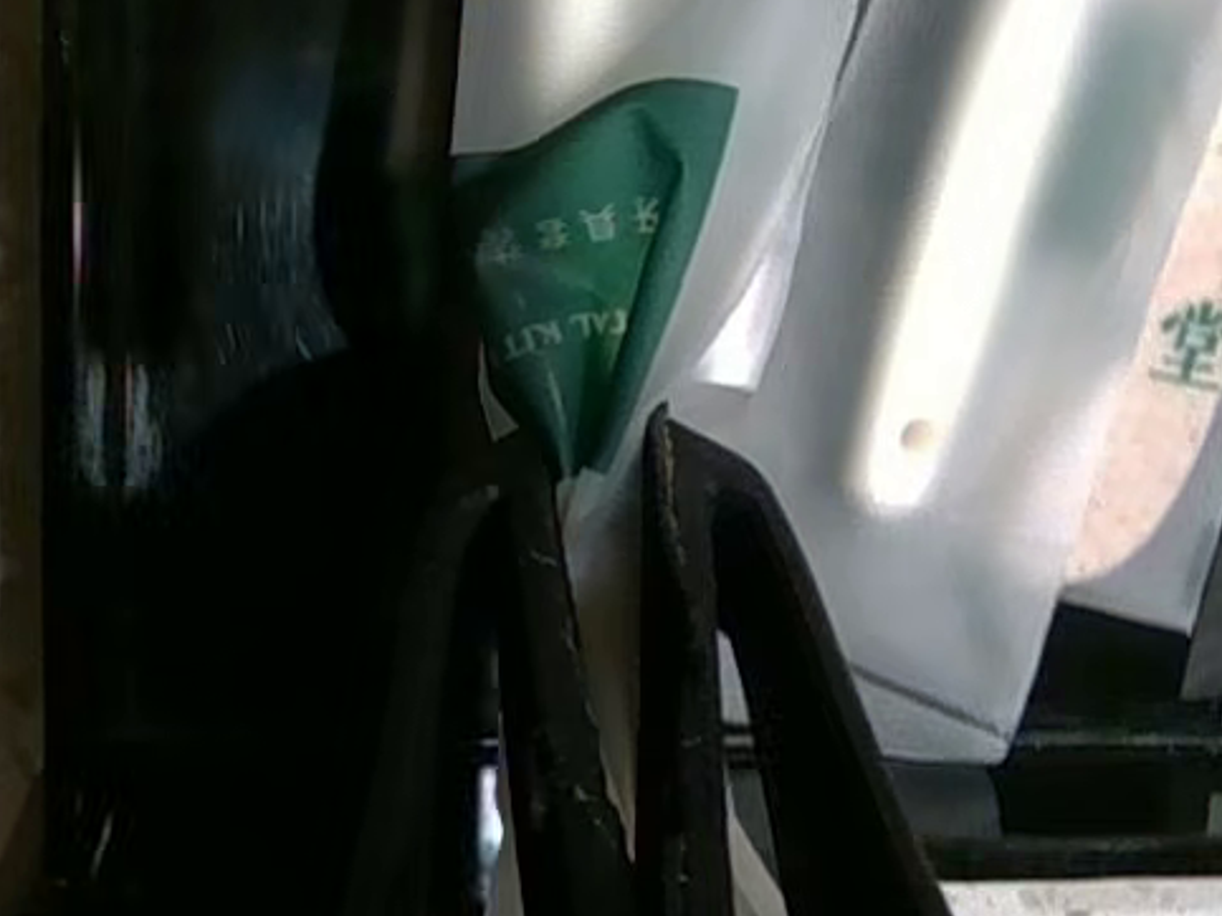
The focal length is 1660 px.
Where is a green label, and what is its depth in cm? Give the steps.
Position in the image: (623, 120)
Edge pixels: (511, 418), (616, 95)
Size in the image = √((616 − 511)² + (418 − 95)²) = 340 px
Physical size ≈ 3.1 cm
Distance from the camera = focal length × physical size ÷ size in the image = 1660 × 3.1 ÷ 340 = 15.1 cm
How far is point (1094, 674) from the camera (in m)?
0.187
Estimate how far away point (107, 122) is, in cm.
16.6
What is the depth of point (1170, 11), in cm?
16.2
